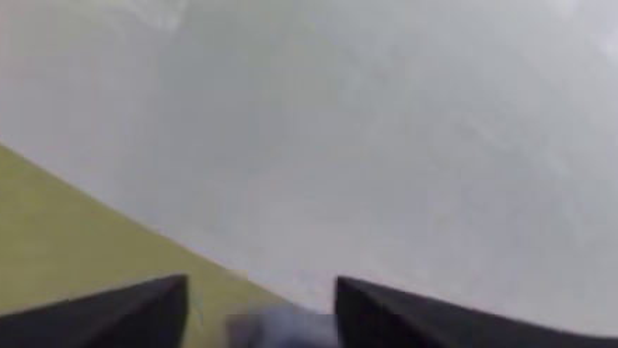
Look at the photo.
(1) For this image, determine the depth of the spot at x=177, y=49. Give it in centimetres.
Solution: 31.0 cm
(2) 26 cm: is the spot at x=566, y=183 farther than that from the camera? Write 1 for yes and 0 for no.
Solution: 1
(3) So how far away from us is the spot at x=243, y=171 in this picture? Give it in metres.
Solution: 0.360 m
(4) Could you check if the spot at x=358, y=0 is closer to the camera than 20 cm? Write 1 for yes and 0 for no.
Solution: 0
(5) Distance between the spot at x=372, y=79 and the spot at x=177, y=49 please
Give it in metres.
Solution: 0.131 m
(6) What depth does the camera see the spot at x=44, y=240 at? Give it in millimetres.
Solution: 200 mm
